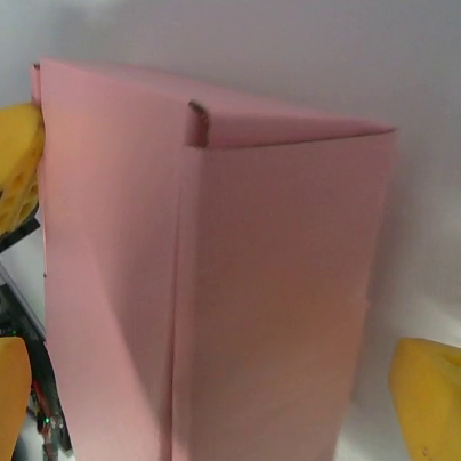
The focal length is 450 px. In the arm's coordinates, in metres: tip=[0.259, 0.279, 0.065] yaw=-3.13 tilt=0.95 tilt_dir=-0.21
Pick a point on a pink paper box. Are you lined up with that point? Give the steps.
Pink paper box: pixel (211, 212)
Spot straight below the gripper: (214, 355)
Offset right in the image ~ 0.008 m
Offset up in the image ~ 0.036 m
Image right, in the arm's axes = (cos(yaw), sin(yaw)) = (cos(-3.13), sin(-3.13)) = (-1.000, -0.012)
Image up, in the arm's axes = (-sin(yaw), cos(yaw)) = (0.012, -1.000)
Move = offset right * image right + offset up * image up = 0.008 * (-1.000, -0.012) + 0.036 * (0.012, -1.000) = (-0.008, -0.036) m
New position = tip + move = (0.259, 0.279) + (-0.008, -0.036) = (0.251, 0.243) m
Length of the move = sqrt((-0.008)**2 + (-0.036)**2) = 0.037 m
Lined up (within 0.02 m)? 0.037 >= 0.02, so no
